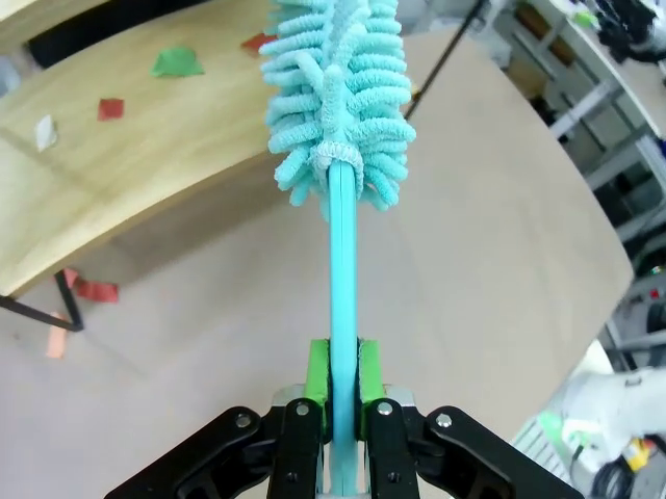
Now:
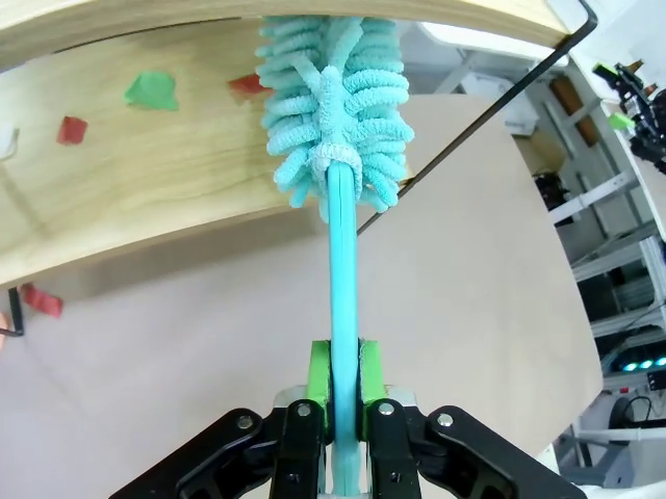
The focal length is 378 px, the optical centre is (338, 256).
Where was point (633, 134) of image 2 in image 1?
[598, 28]
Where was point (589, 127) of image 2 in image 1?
[562, 47]
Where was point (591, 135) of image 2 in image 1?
[566, 55]
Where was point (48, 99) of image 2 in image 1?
[78, 90]
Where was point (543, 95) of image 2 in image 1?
[511, 25]
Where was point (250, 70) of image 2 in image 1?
[257, 30]
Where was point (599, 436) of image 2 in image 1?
[640, 343]
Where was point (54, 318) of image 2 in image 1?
[113, 303]
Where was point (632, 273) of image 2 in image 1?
[635, 179]
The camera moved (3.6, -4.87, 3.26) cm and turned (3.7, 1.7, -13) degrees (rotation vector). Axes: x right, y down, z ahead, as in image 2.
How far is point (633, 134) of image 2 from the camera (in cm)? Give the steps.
Same point in image 1: (598, 28)
Lens distortion: too large to triangulate
Depth by eye: about 36.8 cm
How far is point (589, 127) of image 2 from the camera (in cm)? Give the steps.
Same point in image 1: (562, 47)
Lens distortion: too large to triangulate
Depth by eye: about 250.0 cm
